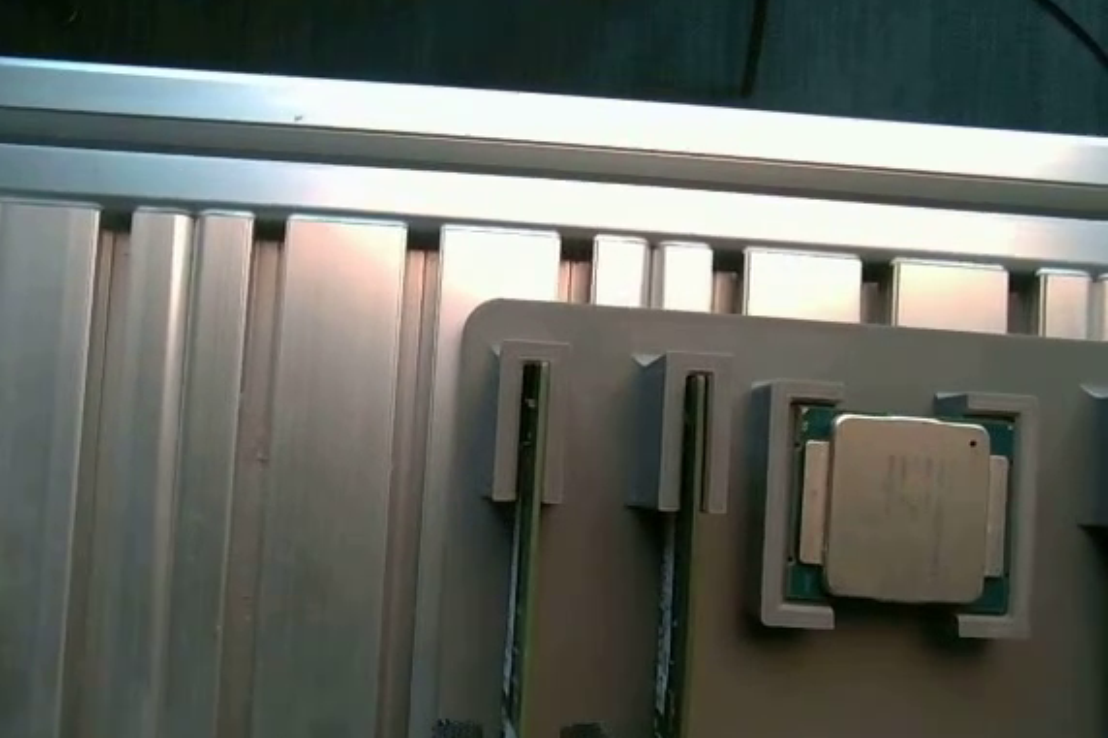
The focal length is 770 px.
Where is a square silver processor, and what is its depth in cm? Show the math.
Pixel: (907, 477)
Edge pixels: (902, 600), (913, 418)
Size in the image = sqrt((913 - 902)**2 + (600 - 418)**2) = 182 px
Real size ~ 4.2 cm
Distance = focal length * real size / size in the image = 770 * 4.2 / 182 = 17.8 cm
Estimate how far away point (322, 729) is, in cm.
19.3
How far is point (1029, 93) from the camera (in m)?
1.097
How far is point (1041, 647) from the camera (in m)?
0.190
